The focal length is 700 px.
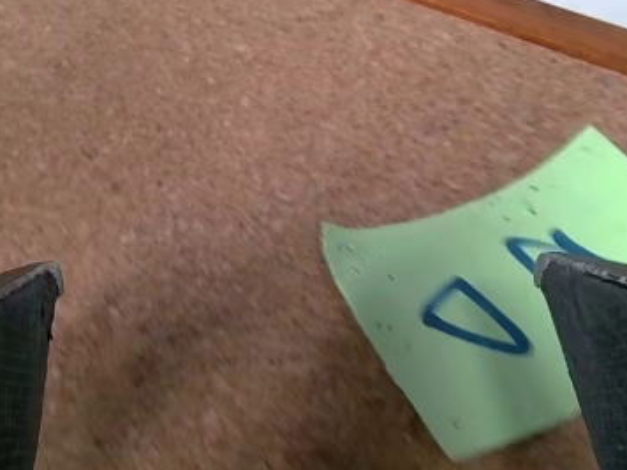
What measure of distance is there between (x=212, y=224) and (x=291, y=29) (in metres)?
0.08

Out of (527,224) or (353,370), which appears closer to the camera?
(353,370)

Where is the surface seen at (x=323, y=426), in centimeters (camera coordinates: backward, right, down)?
(-12.8, 0.2, 3.5)

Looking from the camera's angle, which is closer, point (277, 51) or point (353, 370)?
point (353, 370)

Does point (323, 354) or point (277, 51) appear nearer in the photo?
point (323, 354)

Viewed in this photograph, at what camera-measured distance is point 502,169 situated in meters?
0.17

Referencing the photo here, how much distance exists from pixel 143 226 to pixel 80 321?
1.09 inches

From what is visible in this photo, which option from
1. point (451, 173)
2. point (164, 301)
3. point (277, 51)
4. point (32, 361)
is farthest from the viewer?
point (277, 51)

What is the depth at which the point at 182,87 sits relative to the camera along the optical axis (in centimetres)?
18.8

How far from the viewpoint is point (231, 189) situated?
16.5 cm

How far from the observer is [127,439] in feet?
0.41

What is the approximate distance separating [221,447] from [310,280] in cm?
4.1

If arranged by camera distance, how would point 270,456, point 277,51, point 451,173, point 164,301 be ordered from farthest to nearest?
point 277,51, point 451,173, point 164,301, point 270,456

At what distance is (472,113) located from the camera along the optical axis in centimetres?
18.4

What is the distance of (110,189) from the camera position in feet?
0.54

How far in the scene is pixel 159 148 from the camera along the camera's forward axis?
17.3 cm

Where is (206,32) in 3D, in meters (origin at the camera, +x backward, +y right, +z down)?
(-0.205, -0.032, -0.060)

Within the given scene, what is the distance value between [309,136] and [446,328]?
62mm

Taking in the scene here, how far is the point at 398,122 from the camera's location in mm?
181

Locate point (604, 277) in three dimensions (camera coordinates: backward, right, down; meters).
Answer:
(-0.093, 0.037, 0.005)

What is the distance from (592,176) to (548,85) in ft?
0.11

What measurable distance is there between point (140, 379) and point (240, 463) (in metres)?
0.03

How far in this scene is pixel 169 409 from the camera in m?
0.13
